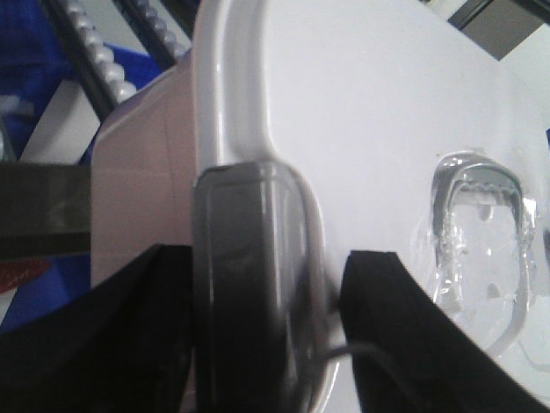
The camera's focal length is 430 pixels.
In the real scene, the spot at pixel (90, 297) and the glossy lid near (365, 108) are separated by 100 millimetres, point to point.
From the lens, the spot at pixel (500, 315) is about 192 millimetres away.
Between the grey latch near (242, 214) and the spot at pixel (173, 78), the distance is 56 millimetres.
